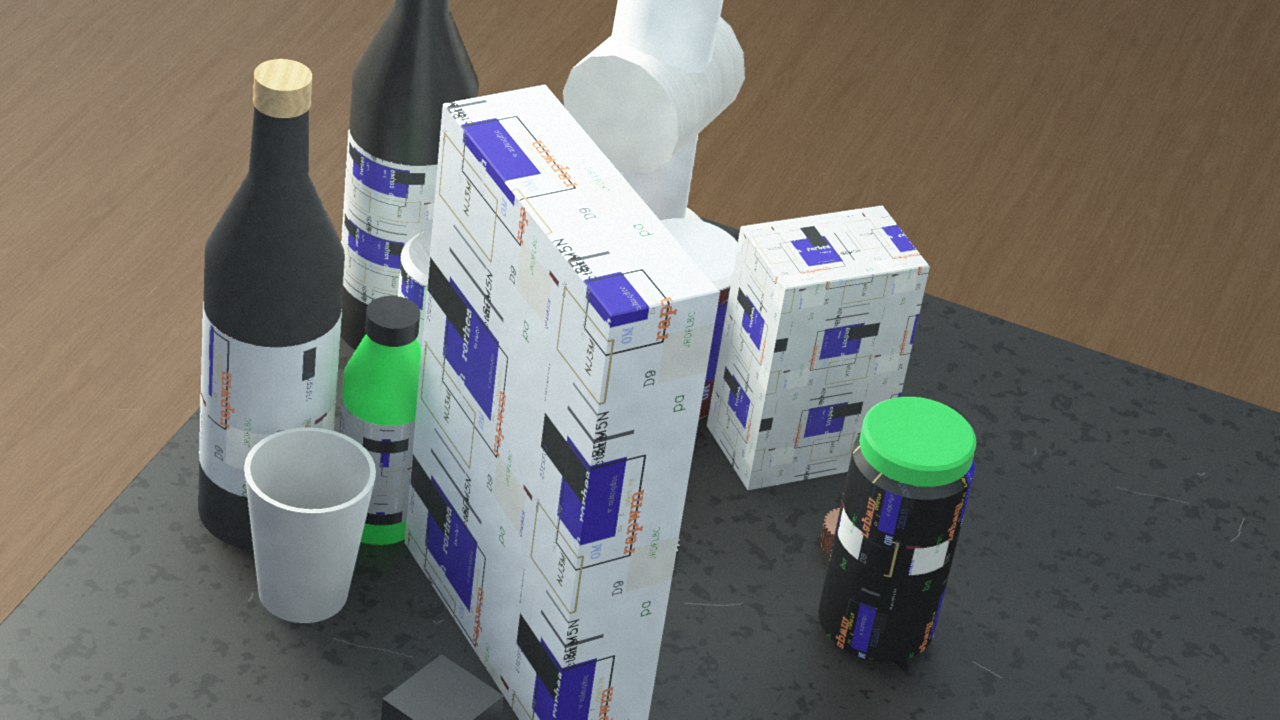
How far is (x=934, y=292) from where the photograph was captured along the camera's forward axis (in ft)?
9.76

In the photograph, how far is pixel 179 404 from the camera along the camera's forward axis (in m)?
2.69

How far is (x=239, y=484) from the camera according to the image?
159.0cm

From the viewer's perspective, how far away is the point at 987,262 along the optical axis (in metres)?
3.03

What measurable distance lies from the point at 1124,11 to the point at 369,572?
209.3 cm

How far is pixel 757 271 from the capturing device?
1.65 meters

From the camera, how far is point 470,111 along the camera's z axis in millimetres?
1448

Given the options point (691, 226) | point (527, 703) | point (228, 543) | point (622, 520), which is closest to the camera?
point (622, 520)

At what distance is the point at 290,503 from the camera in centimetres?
158.9

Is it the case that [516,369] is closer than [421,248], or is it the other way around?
[516,369]

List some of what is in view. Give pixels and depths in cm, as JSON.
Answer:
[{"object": "jar", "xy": [897, 529], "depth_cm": 153.9}, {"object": "box", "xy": [553, 409], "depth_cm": 140.9}]

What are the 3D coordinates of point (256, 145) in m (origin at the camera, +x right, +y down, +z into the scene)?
(-0.202, -0.113, 1.481)

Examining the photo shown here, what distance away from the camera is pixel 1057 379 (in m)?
1.84

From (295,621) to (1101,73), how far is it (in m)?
2.00

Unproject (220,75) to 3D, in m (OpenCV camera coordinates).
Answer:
(-0.468, -0.317, 3.140)

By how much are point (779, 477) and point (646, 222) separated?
0.36 metres

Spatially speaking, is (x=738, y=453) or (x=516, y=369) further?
(x=738, y=453)

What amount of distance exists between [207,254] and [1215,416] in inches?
26.97
